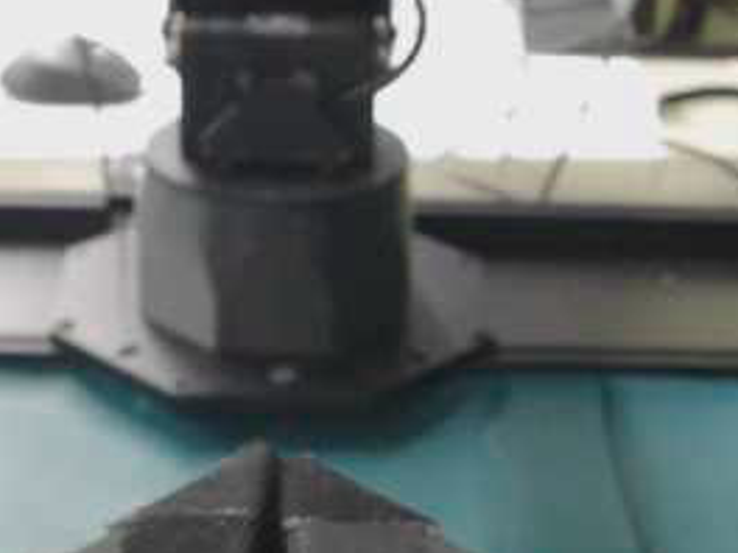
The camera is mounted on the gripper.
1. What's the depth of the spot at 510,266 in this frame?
81.7 cm.
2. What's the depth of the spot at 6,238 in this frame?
84.2 cm.
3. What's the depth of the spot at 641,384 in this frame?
72.7 cm.
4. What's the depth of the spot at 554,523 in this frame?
63.1 cm.
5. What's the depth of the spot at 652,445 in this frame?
68.4 cm.
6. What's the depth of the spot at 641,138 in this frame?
116.1 cm.
